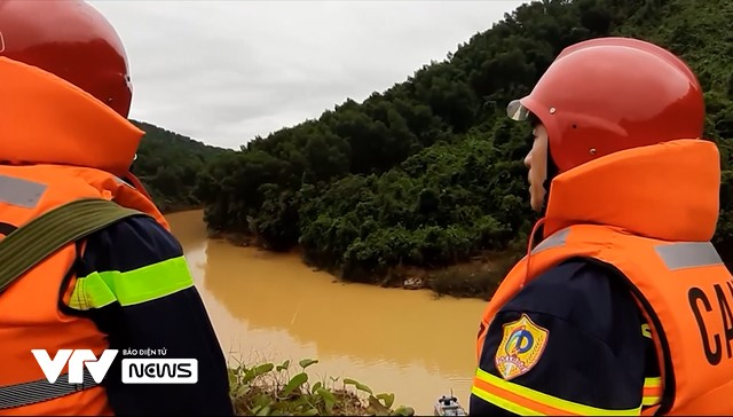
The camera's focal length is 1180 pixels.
What distance separates the orange life vest collar seen at 643,193 from the red helmet seen at 612,100? 0.6 ft
What's the range from the camera to the red helmet seen at 612,100? 5.8 ft
How much distance lies between the surface at 18,341 and the surface at 617,307, point to point? 2.6 ft
Please tell me the depth of the orange life vest collar seen at 643,193 as seen from the camera. 5.5 ft
Tell me how far into the scene the surface at 637,297 sits, measured from the camera. 5.2 ft
What is the distance between the camera and the surface at 617,307? 5.2 ft
How far is the surface at 18,341 from where the picture was taken? 4.8 ft
